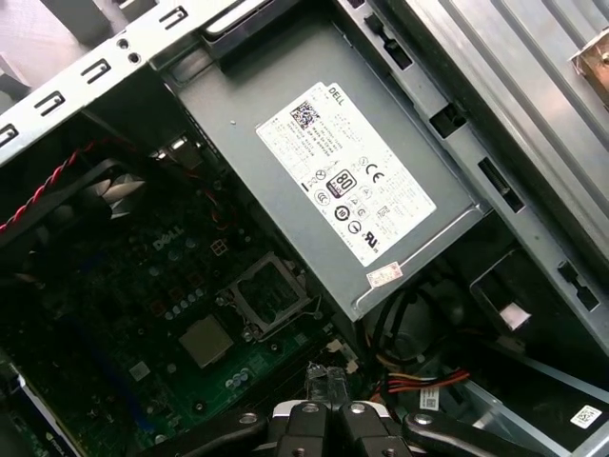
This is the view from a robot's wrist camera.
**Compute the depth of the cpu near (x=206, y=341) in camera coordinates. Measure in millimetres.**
294

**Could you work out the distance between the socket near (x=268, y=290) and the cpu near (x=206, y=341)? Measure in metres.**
0.062

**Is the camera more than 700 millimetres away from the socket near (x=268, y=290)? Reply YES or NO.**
NO

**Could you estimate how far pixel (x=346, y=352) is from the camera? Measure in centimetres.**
30.0

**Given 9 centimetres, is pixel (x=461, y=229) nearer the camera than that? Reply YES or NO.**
NO

